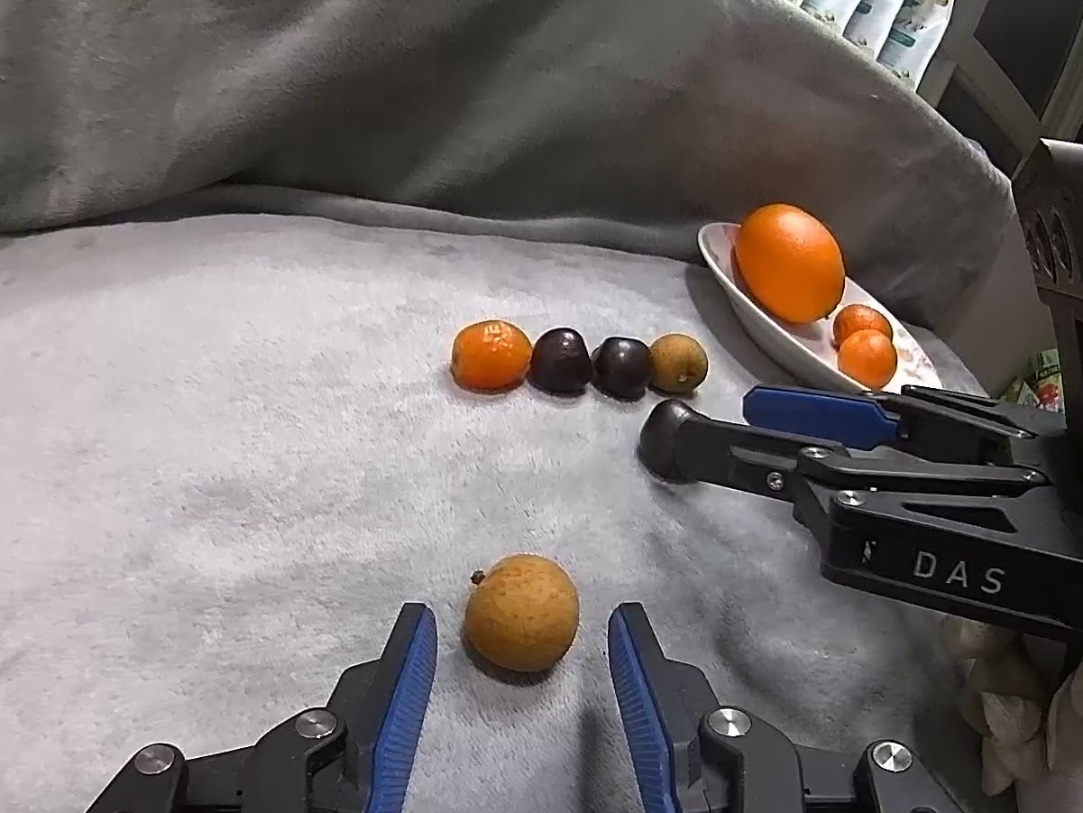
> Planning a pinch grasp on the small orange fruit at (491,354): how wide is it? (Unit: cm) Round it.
~3 cm.
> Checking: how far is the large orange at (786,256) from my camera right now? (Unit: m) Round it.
~0.27 m.
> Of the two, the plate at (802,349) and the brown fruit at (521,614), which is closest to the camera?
The brown fruit.
